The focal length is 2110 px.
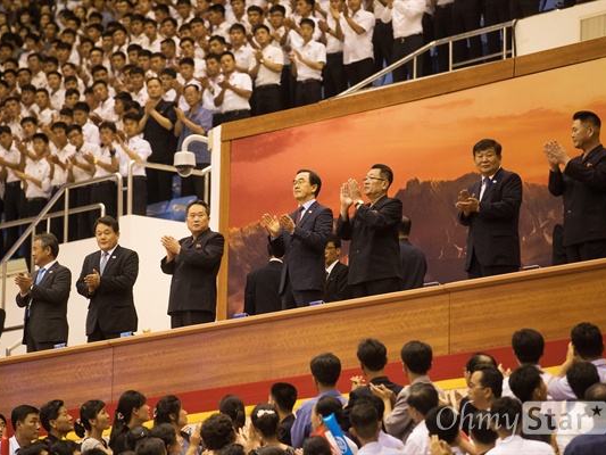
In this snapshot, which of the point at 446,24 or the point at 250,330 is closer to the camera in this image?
the point at 250,330

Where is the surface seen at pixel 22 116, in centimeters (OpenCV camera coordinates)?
(-324, -128, 2436)

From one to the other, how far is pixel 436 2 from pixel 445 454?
1131cm

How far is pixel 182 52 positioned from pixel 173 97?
86 cm

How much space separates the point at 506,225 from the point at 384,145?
3466 mm

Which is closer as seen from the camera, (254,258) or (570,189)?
(570,189)

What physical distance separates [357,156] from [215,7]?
6741 millimetres

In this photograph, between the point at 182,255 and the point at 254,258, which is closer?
the point at 182,255

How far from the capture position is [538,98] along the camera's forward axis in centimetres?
1493

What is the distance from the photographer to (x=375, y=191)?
13.0 m

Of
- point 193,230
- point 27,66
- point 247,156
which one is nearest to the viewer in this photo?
point 193,230

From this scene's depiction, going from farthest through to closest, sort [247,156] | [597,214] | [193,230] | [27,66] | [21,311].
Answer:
1. [27,66]
2. [21,311]
3. [247,156]
4. [193,230]
5. [597,214]

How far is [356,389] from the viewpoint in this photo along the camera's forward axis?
1015 centimetres

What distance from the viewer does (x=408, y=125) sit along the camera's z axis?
15.8m

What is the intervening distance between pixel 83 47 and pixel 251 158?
8.04m

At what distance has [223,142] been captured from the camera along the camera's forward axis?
56.5 feet

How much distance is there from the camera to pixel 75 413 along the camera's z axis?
1449 centimetres

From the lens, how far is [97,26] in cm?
2499

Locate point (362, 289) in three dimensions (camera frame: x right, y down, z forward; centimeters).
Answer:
(37, 38, 1313)

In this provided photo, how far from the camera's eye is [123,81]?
23122 mm

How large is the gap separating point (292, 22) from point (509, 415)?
41.0 ft

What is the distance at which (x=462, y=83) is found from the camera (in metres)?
15.5

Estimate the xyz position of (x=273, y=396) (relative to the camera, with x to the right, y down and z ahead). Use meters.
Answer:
(-0.15, 0.83, 10.44)
